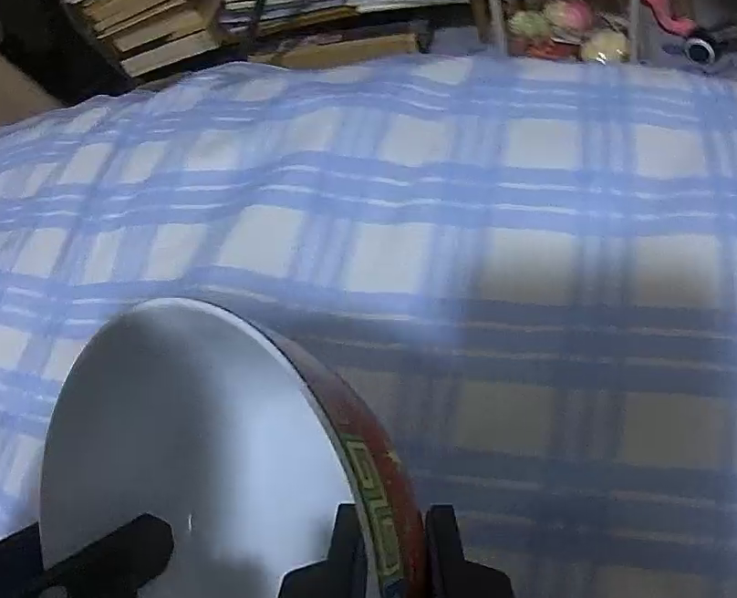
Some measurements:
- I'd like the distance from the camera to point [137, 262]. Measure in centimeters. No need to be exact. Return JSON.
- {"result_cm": 24}
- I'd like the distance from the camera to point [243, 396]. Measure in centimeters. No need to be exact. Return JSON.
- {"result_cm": 15}
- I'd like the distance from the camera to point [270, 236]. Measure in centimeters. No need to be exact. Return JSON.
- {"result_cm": 21}
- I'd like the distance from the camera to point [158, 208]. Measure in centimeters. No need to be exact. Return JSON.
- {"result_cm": 25}
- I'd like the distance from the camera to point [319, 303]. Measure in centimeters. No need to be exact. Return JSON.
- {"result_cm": 20}
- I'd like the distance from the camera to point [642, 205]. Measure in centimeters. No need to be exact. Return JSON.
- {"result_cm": 18}
